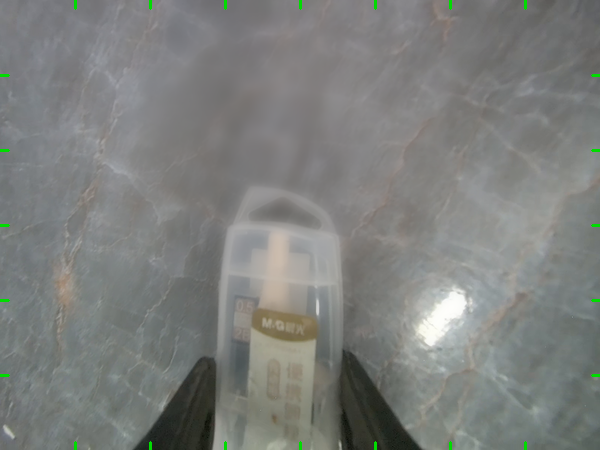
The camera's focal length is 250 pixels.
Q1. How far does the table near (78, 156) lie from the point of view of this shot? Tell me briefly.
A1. 4.3 inches, roughly.

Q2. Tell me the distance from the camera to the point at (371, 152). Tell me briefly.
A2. Maybe 3.8 inches.

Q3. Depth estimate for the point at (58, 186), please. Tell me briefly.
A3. The camera is 4.4 inches from the point at (58, 186).

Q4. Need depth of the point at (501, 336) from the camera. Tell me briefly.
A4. It's 3.7 inches away.

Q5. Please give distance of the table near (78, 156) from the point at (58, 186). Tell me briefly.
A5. Around 0.7 inches, point to point.

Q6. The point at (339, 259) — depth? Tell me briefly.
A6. Its depth is about 3.9 inches.

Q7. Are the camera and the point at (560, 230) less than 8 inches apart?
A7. Yes

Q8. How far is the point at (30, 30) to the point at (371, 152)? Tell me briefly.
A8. About 6.8 inches apart.

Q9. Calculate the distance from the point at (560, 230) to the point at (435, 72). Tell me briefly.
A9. Straight line: 2.5 inches.

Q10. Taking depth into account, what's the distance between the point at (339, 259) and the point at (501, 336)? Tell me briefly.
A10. Just about 2.3 inches.

